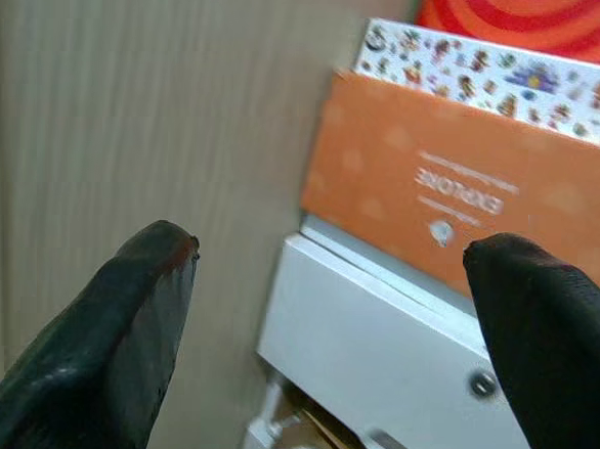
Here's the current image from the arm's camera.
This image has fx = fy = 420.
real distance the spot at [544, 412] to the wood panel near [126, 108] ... 22.0 centimeters.
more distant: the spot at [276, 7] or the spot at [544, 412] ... The spot at [276, 7].
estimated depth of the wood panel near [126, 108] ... 22.0 centimeters.
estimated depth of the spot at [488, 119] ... 29.4 centimeters.
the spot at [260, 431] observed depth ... 49.7 centimeters.
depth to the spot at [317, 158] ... 37.6 centimeters.
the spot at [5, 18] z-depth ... 16.6 centimeters.
